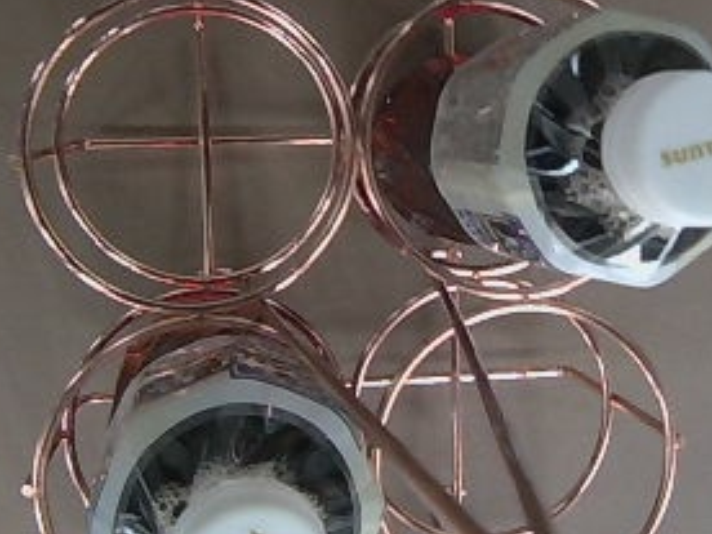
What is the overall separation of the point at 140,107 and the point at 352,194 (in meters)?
0.081

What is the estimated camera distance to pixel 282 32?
0.426 m

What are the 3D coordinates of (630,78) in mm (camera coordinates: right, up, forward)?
(58, 40, 250)

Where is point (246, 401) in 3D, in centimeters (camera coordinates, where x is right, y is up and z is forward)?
(-2.4, -3.0, 27.3)

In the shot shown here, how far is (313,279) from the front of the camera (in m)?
0.446

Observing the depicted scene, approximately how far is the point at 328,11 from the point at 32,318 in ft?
0.500

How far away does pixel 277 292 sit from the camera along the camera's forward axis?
444mm

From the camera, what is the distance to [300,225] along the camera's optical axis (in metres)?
0.442

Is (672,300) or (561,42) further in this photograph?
(672,300)

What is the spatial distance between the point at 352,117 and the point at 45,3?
0.371 ft

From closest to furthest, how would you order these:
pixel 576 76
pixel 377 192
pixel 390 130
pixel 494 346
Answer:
pixel 576 76 → pixel 390 130 → pixel 377 192 → pixel 494 346

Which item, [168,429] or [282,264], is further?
[282,264]

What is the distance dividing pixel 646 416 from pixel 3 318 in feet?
0.789

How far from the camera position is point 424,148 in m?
0.345

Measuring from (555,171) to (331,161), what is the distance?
0.175 meters

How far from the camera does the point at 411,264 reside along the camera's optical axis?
0.446 metres

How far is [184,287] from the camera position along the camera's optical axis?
0.431m

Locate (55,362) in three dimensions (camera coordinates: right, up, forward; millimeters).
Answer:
(-107, -34, 446)

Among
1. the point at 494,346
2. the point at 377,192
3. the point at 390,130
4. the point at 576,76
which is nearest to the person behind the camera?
the point at 576,76

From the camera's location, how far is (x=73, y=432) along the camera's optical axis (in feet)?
1.479

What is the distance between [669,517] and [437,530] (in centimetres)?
9.3

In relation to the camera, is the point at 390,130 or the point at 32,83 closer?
the point at 390,130

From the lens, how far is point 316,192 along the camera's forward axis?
1.440 ft
